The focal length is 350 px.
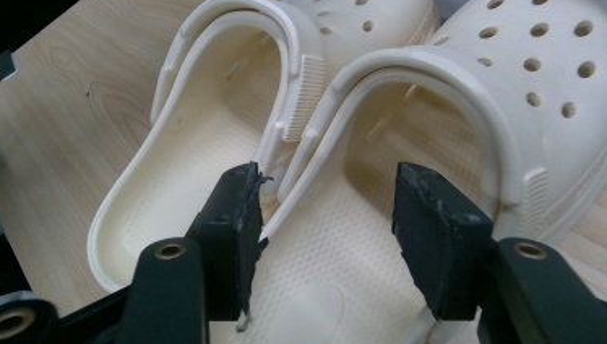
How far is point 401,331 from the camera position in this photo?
0.563 feet

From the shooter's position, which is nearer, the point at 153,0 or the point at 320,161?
the point at 320,161

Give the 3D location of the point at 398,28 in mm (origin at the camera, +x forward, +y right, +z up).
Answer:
(193, 52, 79)

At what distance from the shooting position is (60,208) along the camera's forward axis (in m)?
0.264

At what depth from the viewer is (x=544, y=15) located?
162mm

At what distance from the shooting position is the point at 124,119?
0.293m

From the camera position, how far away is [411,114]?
21.8cm

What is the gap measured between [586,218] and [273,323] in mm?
168

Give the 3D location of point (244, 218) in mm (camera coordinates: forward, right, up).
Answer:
(80, -13, -11)

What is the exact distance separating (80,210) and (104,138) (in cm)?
6.3

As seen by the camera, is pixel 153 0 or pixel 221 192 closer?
pixel 221 192

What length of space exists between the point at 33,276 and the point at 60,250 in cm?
2.4

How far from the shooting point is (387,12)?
191 mm

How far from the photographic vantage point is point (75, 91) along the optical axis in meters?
0.327

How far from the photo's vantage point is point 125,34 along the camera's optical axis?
351mm

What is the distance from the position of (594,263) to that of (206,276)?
18.4 cm

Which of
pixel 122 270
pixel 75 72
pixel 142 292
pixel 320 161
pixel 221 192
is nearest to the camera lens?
pixel 142 292

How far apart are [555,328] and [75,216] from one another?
29.1 cm

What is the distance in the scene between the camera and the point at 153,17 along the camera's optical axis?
0.354 meters

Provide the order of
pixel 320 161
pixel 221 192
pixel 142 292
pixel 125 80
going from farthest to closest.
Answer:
pixel 125 80, pixel 320 161, pixel 221 192, pixel 142 292

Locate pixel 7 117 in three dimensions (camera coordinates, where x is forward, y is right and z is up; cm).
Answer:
(33.5, -28.6, 5.3)

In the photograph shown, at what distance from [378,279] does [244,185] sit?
0.121m

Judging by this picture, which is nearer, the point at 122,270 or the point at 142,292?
the point at 142,292
